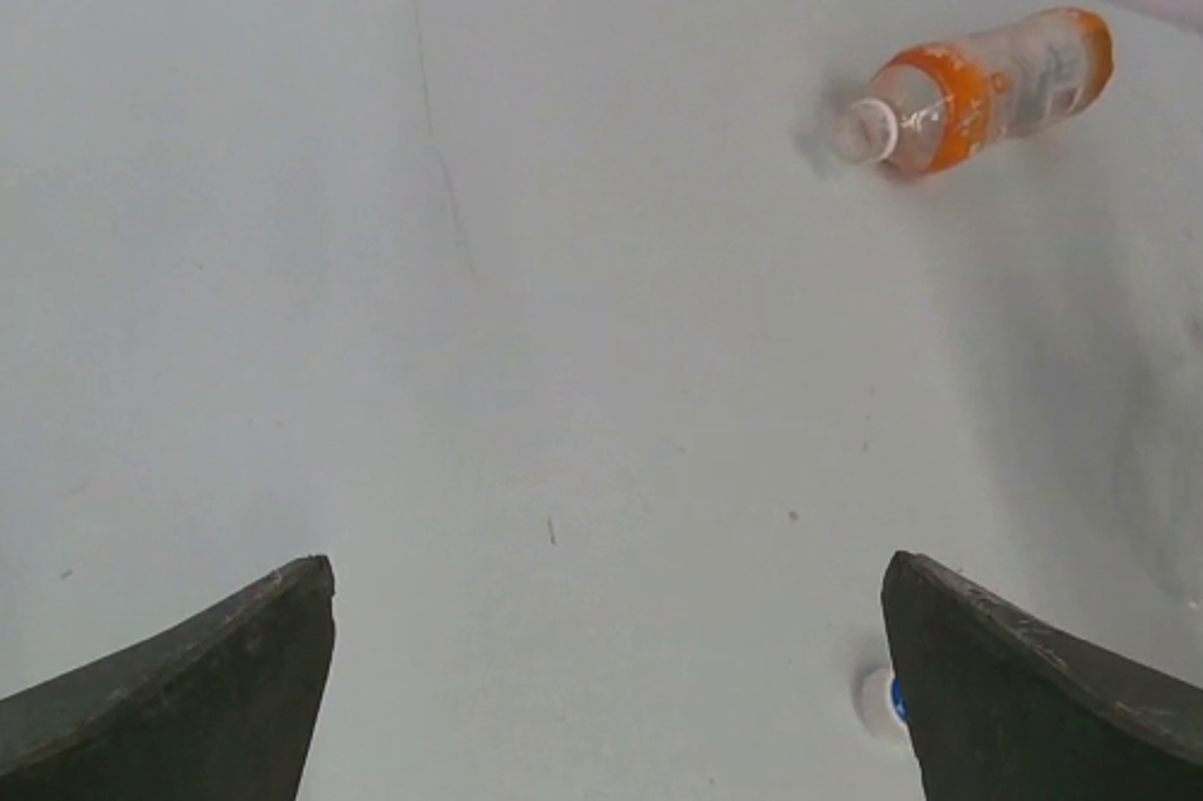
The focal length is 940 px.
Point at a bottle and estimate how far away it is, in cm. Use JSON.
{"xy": [944, 99], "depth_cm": 46.6}
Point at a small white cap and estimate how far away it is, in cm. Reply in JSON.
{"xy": [869, 128], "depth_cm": 46.6}
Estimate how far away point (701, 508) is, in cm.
36.6
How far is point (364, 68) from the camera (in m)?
0.40
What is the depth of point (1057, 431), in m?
0.47
